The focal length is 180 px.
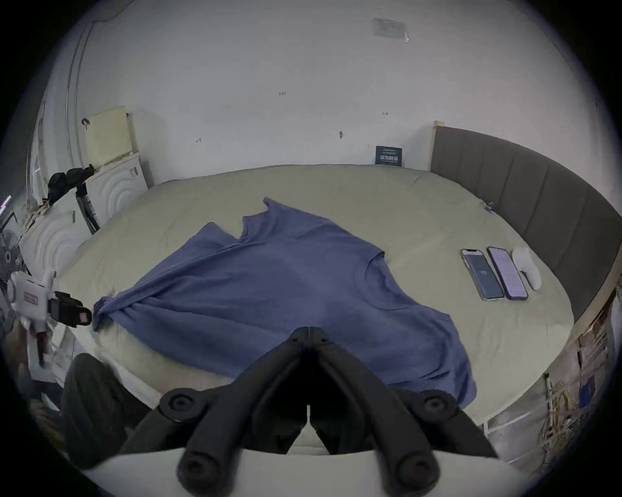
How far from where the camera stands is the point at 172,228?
47.7 cm

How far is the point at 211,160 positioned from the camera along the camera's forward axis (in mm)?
1090

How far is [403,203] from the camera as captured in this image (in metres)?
0.521

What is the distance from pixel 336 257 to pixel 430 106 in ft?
3.942

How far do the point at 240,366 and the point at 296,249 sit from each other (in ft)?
0.728

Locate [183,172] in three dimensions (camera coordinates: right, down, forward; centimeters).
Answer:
(-99.5, -60.1, 113.8)

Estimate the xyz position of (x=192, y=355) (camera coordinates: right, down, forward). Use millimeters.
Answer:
(-154, 139, 181)

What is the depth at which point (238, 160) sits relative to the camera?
108.9 cm

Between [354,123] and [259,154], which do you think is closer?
[354,123]

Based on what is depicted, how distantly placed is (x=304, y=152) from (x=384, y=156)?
502 mm

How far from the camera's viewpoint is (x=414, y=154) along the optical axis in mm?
958

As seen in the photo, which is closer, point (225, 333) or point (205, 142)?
point (225, 333)

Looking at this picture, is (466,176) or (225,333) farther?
(466,176)

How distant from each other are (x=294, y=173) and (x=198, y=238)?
61.1 cm

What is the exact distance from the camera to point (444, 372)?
14.9cm

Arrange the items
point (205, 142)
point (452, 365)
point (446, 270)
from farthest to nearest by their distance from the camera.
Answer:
point (205, 142) > point (446, 270) > point (452, 365)

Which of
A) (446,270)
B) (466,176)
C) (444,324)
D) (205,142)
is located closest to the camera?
(444,324)

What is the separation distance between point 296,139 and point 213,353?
1.135m

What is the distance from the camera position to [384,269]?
295mm

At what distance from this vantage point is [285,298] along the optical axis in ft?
0.837

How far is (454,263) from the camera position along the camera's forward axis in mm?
309

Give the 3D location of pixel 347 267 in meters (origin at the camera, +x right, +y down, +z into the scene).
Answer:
(0.062, 0.031, 0.304)
